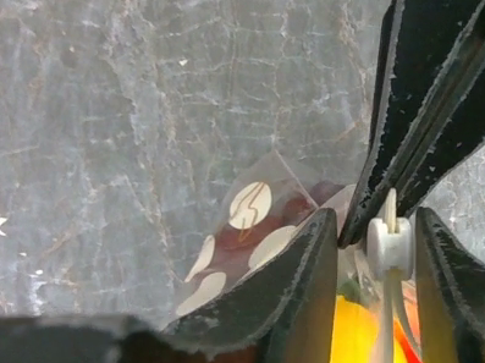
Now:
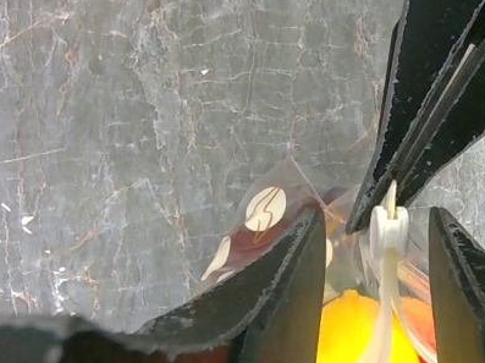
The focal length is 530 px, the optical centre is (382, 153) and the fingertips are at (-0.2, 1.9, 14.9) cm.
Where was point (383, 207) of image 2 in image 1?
[382, 220]
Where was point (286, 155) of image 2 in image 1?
[271, 149]
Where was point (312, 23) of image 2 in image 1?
[295, 10]
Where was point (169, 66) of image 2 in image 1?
[145, 57]
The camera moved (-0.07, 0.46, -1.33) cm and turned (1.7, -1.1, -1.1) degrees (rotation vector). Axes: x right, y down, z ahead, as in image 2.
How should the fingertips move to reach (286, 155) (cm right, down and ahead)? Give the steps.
In image 1: (271, 149)
Lens distortion: small
With the camera's turn undone = (271, 149) rotated by (-1.7, 1.1, 1.1) degrees = (282, 163)
Parallax in y = 163 - 155 = 8 px, too small to triangulate
Depth ~ 35.4 cm
Right of the camera = (x - centre x) * depth / focal length = (286 - 382) * 35.4 / 530 = -6.4 cm
Down from the camera = (y - centre y) * depth / focal length = (155 - 153) * 35.4 / 530 = 0.1 cm
From the fingertips = (right, down, depth) - fingertips = (-6.4, 0.1, 35.4) - (-0.2, 1.9, 14.9) = (-6.2, -1.8, 20.5) cm
Would closing now pinch that exact spot? no
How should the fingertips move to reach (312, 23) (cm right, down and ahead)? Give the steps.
In image 1: (295, 10)
Lens distortion: small
With the camera's turn undone = (295, 10) rotated by (-1.7, 1.1, 1.1) degrees = (309, 26)
Parallax in x = 309 - 312 = -3 px, too small to triangulate
Depth ~ 35.9 cm
Right of the camera = (x - centre x) * depth / focal length = (312 - 382) * 35.9 / 530 = -4.7 cm
Down from the camera = (y - centre y) * depth / focal length = (23 - 153) * 35.9 / 530 = -8.8 cm
From the fingertips = (right, down, depth) - fingertips = (-4.7, -8.8, 35.9) - (-0.2, 1.9, 14.9) = (-4.5, -10.7, 21.0) cm
Would closing now pinch that exact spot? no
